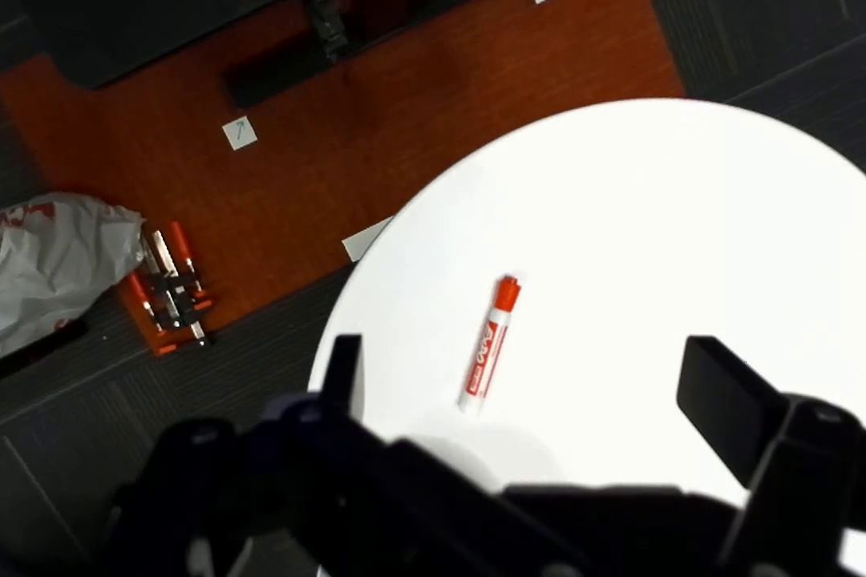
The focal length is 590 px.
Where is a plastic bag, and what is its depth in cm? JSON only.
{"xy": [54, 249], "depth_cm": 94.0}
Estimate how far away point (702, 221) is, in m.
0.494
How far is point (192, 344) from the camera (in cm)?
118.5
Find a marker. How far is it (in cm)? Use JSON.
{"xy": [495, 323], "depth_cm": 49.4}
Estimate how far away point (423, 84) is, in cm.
113.1
